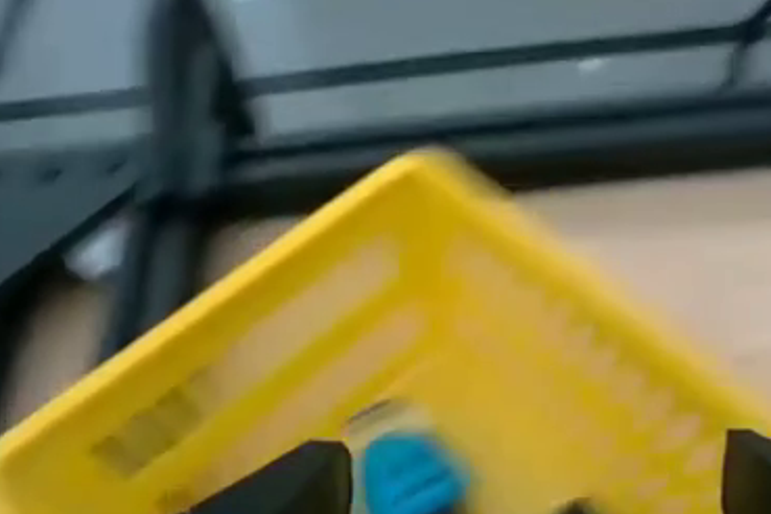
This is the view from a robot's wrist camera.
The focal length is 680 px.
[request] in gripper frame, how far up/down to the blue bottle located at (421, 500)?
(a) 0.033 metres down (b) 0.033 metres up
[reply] (a)
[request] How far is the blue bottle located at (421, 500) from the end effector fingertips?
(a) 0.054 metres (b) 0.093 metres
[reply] (a)
